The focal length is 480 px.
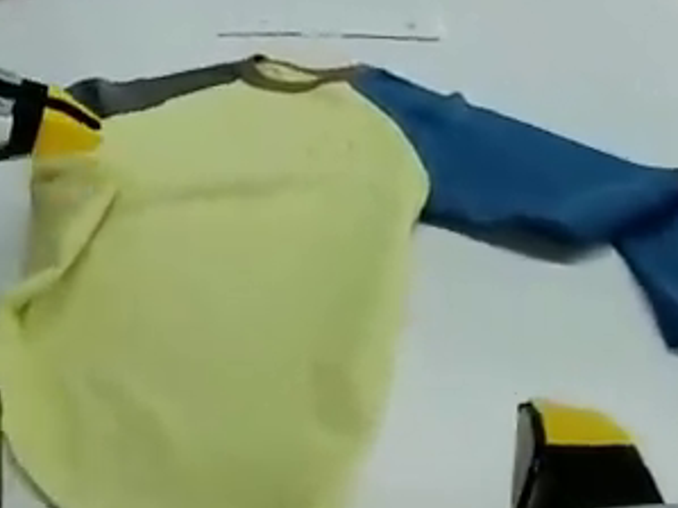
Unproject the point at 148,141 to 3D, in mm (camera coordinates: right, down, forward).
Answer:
(-162, -94, 377)

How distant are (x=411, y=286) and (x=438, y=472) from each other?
0.10m

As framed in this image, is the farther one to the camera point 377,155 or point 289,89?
point 289,89

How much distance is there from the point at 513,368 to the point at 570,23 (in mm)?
514

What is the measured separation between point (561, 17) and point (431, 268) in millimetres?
493

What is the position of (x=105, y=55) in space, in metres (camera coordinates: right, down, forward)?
(-0.323, -0.275, 0.569)

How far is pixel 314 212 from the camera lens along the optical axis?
0.30 metres

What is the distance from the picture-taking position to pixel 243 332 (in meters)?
0.24

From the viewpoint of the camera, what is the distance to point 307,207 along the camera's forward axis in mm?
303

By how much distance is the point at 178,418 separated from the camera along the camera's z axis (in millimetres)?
204

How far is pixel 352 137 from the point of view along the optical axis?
0.35 metres

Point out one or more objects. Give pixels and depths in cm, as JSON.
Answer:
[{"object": "garment", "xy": [227, 277], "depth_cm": 26.5}, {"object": "round white table", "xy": [590, 51], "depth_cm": 46.2}, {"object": "blue sleeve", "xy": [590, 209], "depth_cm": 26.9}]

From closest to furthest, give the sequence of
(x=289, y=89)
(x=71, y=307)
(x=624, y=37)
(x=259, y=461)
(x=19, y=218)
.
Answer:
(x=259, y=461), (x=71, y=307), (x=19, y=218), (x=289, y=89), (x=624, y=37)

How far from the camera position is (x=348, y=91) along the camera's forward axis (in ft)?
1.32

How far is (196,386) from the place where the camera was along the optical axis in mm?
217

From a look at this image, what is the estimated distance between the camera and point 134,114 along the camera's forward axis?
416 mm

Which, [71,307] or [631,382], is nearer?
[631,382]

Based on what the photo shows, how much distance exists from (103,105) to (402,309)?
36.0 cm
